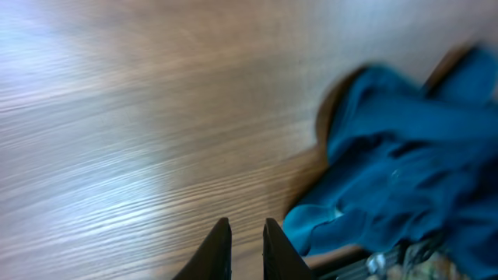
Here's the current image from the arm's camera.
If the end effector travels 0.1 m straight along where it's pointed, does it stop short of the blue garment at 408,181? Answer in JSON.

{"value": true}

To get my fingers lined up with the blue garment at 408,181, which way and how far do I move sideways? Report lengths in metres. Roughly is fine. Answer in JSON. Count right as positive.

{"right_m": 0.23}

